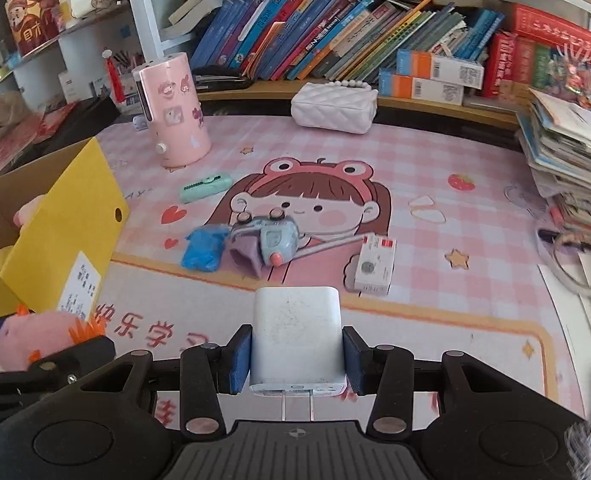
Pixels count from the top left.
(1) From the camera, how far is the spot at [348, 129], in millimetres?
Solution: 447 millimetres.
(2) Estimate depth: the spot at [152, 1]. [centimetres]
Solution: 45.4 centimetres.
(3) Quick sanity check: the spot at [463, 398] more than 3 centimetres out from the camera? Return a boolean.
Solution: True
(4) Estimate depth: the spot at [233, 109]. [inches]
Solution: 23.3 inches.
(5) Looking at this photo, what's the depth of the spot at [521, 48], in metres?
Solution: 0.391 metres.
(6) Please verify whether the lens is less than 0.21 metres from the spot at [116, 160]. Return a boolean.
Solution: False
